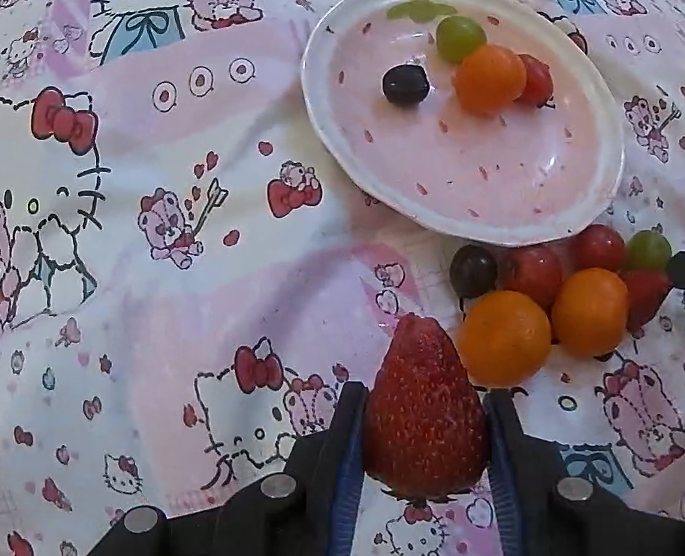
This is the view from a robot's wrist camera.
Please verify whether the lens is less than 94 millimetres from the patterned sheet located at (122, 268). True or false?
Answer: False
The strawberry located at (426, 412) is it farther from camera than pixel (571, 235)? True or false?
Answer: False
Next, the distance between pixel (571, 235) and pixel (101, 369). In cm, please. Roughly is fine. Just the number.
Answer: 24
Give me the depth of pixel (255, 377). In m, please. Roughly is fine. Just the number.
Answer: 0.19
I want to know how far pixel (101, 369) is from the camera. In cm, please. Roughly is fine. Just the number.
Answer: 17
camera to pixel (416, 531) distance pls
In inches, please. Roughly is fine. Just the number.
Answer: 7
